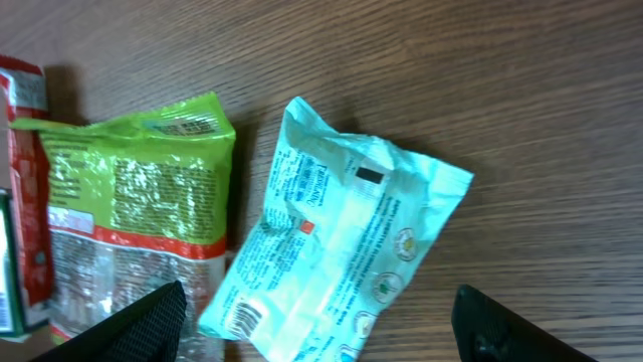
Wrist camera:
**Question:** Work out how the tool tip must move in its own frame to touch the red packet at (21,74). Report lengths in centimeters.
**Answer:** The TCP reaches the red packet at (21,74) after a tool-frame translation of 18.6 cm to the left, 4.7 cm up and 13.7 cm forward.

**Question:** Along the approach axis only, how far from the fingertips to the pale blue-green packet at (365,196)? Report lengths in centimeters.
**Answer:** Along where the gripper points, the separation between its tips and the pale blue-green packet at (365,196) is 3.8 cm.

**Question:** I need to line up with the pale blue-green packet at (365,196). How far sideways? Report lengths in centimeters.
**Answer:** The sideways correction needed to align the end effector with the pale blue-green packet at (365,196) is 1.8 cm to the right.

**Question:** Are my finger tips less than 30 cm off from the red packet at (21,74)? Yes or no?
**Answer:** yes

